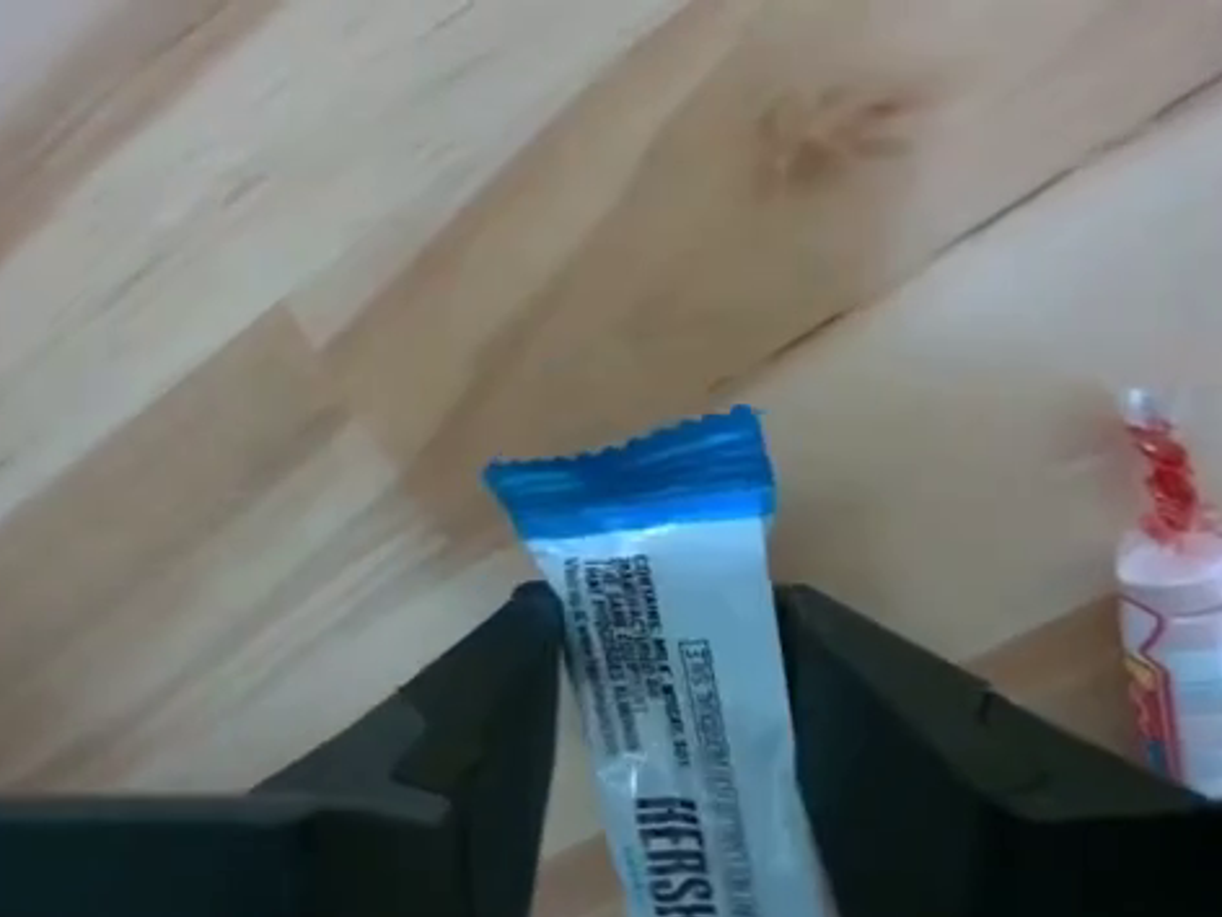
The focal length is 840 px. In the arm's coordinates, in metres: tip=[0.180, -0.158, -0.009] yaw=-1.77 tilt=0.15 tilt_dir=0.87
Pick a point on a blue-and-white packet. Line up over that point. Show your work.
Blue-and-white packet: pixel (669, 659)
Where the gripper would land: (669, 620)
Offset right in the image ~ 0.001 m
Offset up in the image ~ 0.002 m
Image right, in the arm's axes = (cos(yaw), sin(yaw)) = (cos(-1.77), sin(-1.77)) = (-0.198, -0.980)
Image up, in the arm's axes = (-sin(yaw), cos(yaw)) = (0.980, -0.198)
Move = offset right * image right + offset up * image up = 0.001 * (-0.198, -0.980) + 0.002 * (0.980, -0.198) = (0.002, -0.001) m
New position = tip + move = (0.180, -0.158) + (0.002, -0.001) = (0.182, -0.159) m
Distance to move = sqrt(0.002**2 + (-0.001)**2) = 0.002 m
Lined up before moving (within 0.02 m)? 0.002 < 0.02, so yes
